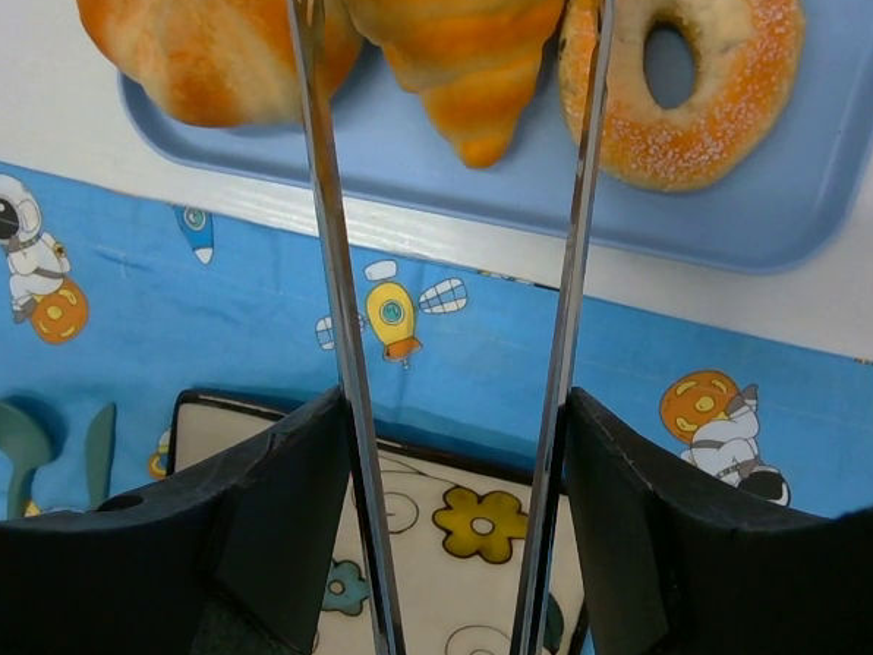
Using clock directions with 12 straight ahead, is the bread at (x=207, y=44) nearer 3 o'clock or 9 o'clock for someone behind the camera facing the same way?
A) 9 o'clock
B) 3 o'clock
=> A)
Is the gripper's left side, from the camera's view, the side facing the bread at (x=207, y=44)?
A) yes
B) no
=> A)
